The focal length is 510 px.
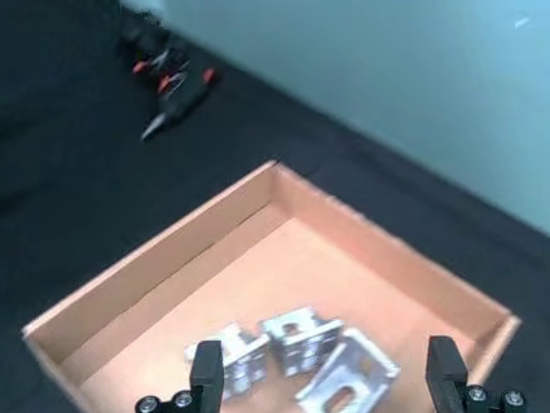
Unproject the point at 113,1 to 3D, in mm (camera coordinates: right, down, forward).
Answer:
(-206, -261, 637)

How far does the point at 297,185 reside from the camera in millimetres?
377

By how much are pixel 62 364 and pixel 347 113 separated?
2.161 feet

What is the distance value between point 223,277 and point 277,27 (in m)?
0.627

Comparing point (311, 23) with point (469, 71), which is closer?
point (469, 71)

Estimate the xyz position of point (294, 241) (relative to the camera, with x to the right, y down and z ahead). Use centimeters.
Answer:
(1.5, 2.6, 38.3)

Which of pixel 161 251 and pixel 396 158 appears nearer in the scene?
pixel 161 251

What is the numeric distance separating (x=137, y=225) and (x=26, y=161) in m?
0.124

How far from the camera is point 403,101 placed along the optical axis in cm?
76.5

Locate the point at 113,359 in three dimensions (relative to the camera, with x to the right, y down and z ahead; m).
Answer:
(-0.097, 0.091, 0.313)

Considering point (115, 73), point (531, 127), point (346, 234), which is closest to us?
point (346, 234)

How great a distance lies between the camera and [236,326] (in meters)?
0.331

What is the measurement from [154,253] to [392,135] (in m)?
0.575

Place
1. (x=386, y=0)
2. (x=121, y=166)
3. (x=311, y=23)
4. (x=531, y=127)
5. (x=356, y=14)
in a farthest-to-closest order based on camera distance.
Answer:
(x=311, y=23) > (x=356, y=14) > (x=386, y=0) > (x=531, y=127) > (x=121, y=166)

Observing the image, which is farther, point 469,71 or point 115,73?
point 469,71

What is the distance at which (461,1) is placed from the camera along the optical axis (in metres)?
0.617

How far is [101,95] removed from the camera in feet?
1.638

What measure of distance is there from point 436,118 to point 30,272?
1.918 ft

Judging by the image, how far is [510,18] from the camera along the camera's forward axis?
1.924 feet

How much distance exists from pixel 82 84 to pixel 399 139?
49.7 centimetres

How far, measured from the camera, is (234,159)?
44.5 cm

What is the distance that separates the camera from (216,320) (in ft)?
1.095

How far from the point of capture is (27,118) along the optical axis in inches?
18.39
